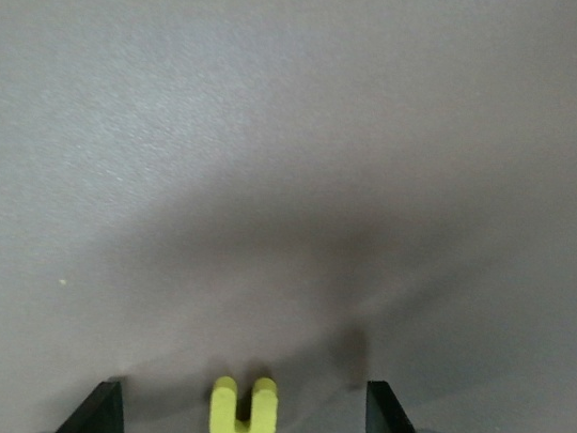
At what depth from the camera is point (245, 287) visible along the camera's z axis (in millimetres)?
144

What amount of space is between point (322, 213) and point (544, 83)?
0.295ft

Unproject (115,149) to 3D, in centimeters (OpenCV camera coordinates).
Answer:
(-5.7, -2.2, 13.6)

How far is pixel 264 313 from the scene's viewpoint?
0.145 m

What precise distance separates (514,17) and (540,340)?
116 mm

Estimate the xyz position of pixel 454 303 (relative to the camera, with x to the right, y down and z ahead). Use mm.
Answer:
(61, 32, 152)

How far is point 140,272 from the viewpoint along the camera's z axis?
0.140 meters

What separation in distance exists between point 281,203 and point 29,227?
0.085m

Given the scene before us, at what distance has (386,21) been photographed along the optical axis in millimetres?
142

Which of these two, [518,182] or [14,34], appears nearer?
[14,34]

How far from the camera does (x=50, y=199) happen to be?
13.5 centimetres

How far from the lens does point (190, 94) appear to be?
0.449 feet

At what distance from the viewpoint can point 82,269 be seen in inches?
5.41

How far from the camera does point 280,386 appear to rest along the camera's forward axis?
0.148m

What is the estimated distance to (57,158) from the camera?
0.134 m

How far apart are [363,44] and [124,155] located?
0.088m

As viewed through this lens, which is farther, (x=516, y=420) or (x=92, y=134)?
(x=516, y=420)

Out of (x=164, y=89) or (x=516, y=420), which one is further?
(x=516, y=420)

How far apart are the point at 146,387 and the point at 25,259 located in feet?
0.200

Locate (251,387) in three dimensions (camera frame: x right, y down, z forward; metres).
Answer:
(-0.013, 0.062, 0.147)

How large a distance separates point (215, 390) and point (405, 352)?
0.230 feet
